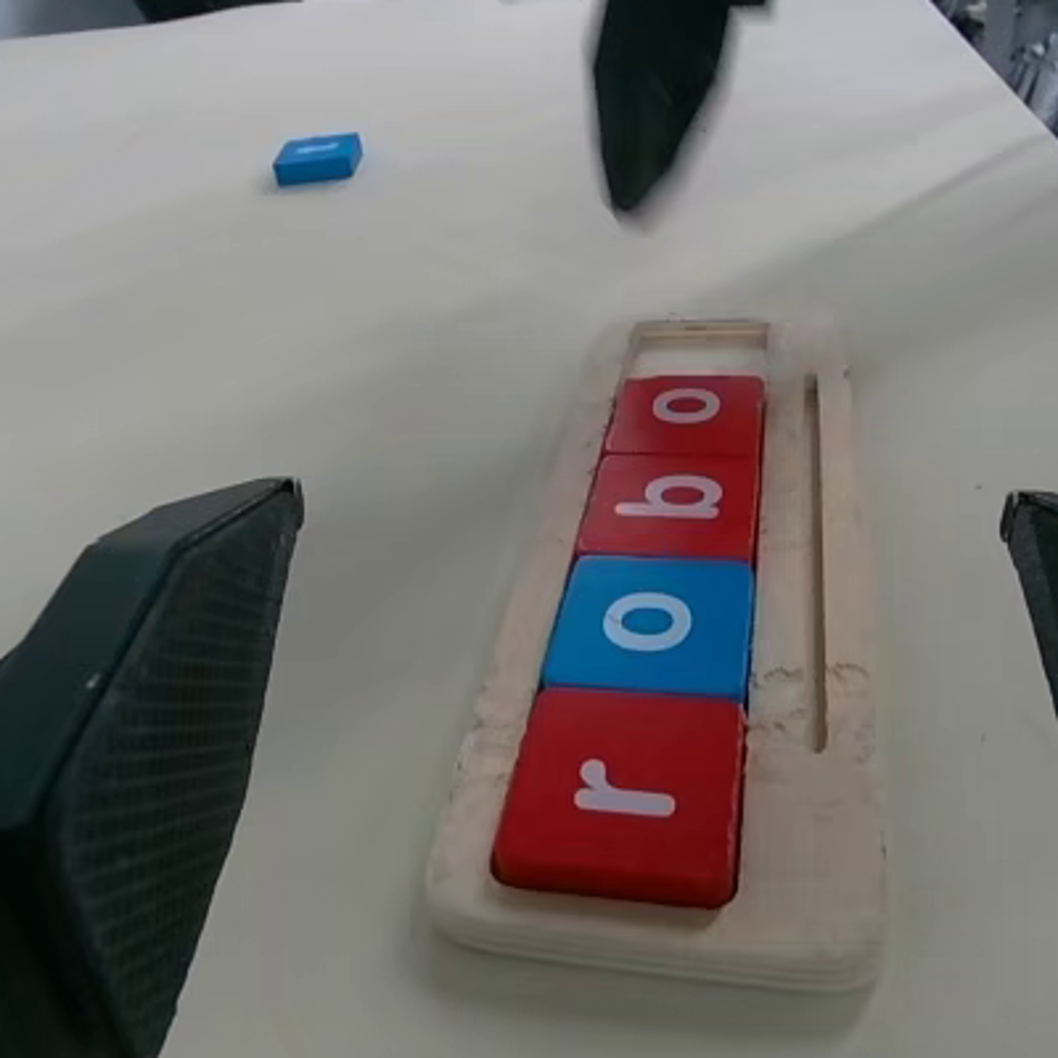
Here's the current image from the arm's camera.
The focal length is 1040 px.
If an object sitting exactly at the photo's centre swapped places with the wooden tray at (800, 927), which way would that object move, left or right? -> right
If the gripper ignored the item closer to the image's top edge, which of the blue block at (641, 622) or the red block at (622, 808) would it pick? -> the red block
